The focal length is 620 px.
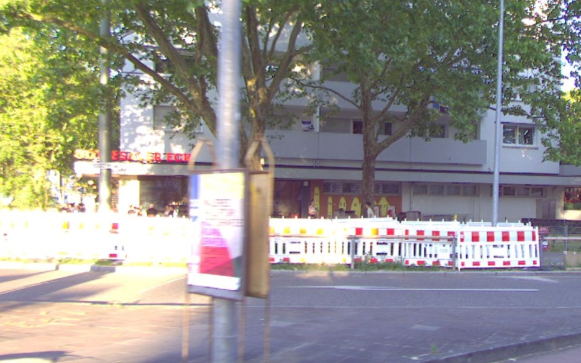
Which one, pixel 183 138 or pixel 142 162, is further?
pixel 183 138

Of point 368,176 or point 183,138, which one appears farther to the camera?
point 183,138

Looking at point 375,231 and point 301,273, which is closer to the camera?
point 301,273

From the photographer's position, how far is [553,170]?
37185 millimetres

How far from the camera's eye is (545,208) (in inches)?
1425

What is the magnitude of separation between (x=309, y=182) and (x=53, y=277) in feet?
74.0

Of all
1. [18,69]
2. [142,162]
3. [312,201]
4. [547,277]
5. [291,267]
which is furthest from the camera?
[18,69]

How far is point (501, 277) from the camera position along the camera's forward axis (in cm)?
1312

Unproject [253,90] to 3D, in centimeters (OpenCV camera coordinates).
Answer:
(-137, -333, 2411)

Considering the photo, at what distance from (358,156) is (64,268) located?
21931 mm

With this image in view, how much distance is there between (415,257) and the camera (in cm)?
1496

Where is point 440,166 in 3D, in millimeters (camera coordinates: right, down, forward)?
(8827, -841, 35668)

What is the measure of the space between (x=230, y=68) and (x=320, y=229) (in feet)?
34.8

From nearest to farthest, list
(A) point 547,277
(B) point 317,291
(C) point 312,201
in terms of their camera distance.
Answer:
(B) point 317,291
(A) point 547,277
(C) point 312,201

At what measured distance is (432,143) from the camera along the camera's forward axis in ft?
116

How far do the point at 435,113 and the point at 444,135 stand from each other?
164 inches

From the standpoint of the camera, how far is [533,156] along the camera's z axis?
36.9m

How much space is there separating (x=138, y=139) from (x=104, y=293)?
2338 centimetres

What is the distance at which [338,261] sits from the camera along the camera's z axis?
14782mm

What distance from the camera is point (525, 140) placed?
37321mm

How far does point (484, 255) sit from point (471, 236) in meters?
3.73

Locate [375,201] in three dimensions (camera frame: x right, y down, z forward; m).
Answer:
(4.09, 0.94, 29.33)

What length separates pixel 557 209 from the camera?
36353mm
